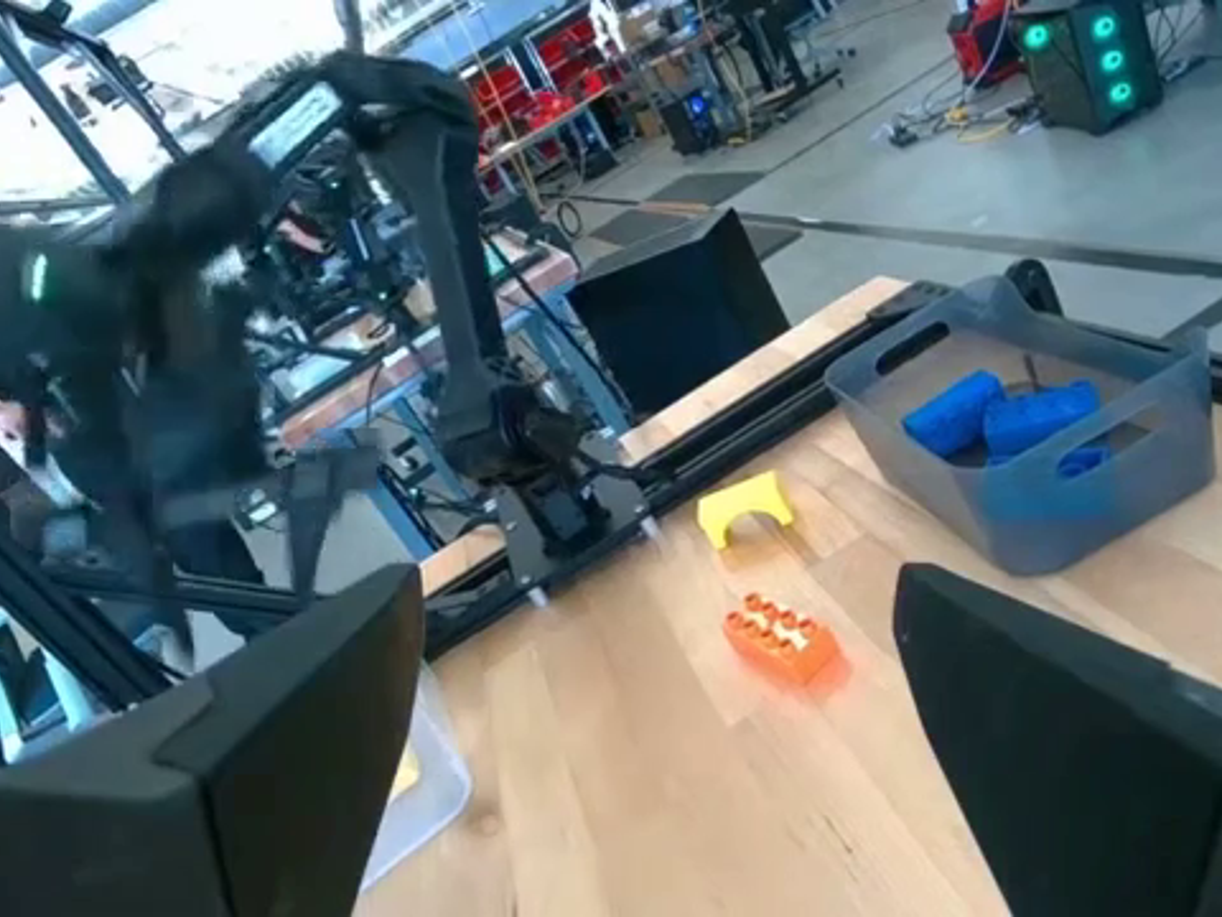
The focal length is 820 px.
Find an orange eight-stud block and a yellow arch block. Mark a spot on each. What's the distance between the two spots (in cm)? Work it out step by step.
Orange eight-stud block: pixel (785, 640), depth ~ 45.9 cm
Yellow arch block: pixel (744, 497), depth ~ 59.5 cm
Gap across the image ~ 7.2 cm
Depth gap = 59.5 - 45.9 = 13.6 cm
Straight-line distance = sqrt(gap across the image**2 + depth gap**2) = sqrt(7.2**2 + 13.6**2) = 15.4 cm
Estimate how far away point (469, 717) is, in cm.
59.3
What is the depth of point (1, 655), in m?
2.044
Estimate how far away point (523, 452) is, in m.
0.646
